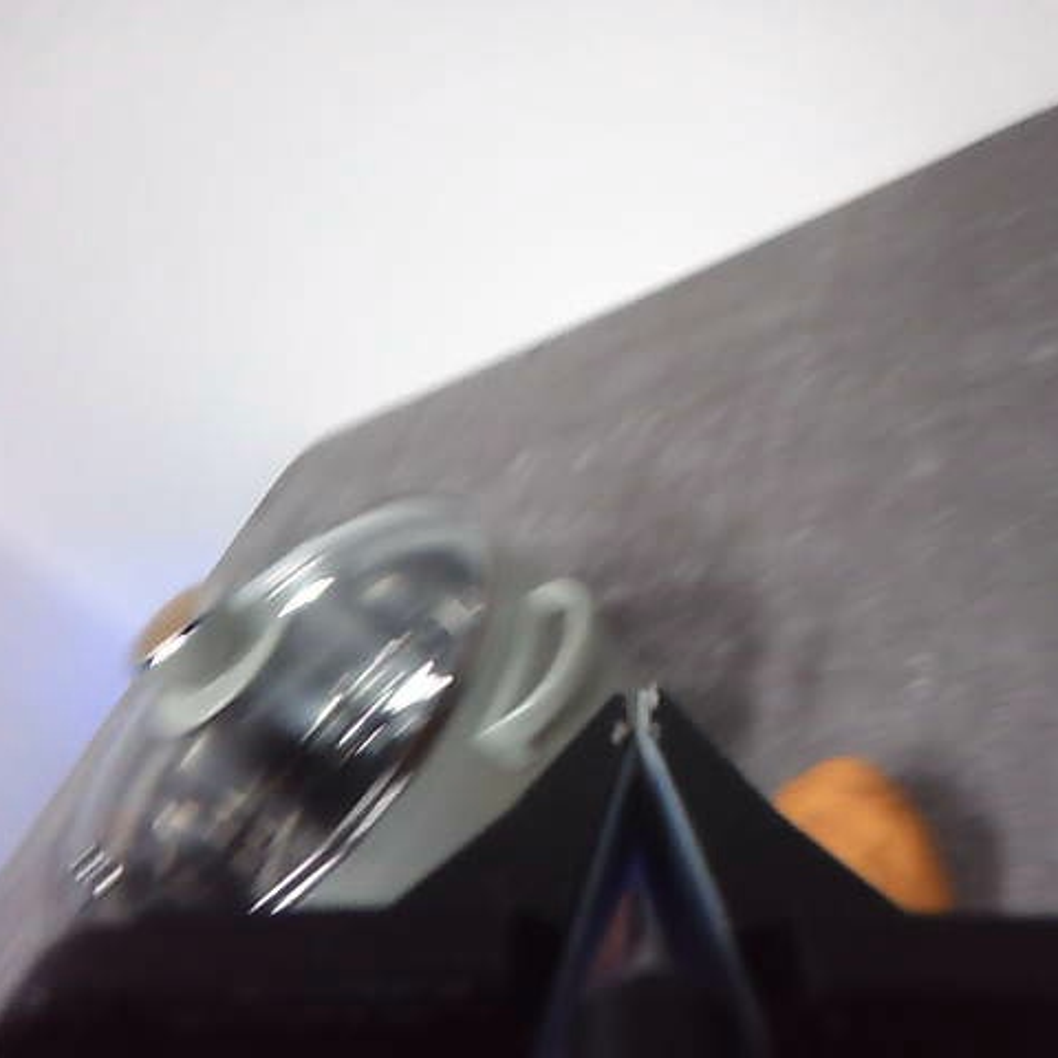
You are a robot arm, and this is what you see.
The distance from the camera to the lid is 49.4 centimetres.
